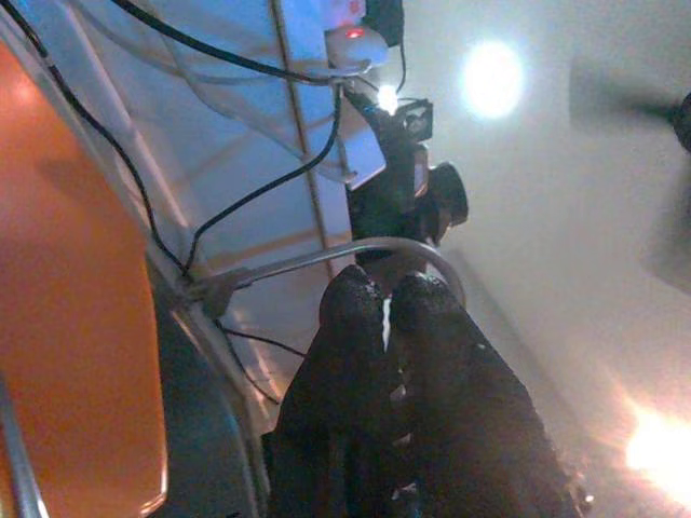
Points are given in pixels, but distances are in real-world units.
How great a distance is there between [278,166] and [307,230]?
4.51 inches

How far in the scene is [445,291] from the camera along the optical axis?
0.08m

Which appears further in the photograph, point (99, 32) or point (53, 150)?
point (99, 32)

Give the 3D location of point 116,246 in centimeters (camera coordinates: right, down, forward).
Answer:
(-13.3, -0.9, 24.8)

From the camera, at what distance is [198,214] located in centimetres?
52.9

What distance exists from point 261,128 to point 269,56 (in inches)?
3.11

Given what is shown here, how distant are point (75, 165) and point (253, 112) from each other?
24.8 centimetres

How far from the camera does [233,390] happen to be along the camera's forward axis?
0.67 metres

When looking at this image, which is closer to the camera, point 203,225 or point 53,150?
point 53,150

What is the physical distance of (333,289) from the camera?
8.4cm

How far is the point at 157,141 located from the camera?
448mm

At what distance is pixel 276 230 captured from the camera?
0.58 m

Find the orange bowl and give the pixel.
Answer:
(65, 303)

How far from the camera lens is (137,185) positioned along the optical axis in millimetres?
452

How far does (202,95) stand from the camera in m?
0.42

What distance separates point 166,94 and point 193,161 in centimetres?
8.0

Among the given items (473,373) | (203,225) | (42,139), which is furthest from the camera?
(203,225)

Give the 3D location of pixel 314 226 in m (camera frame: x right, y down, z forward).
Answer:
(-0.047, -0.049, 0.595)
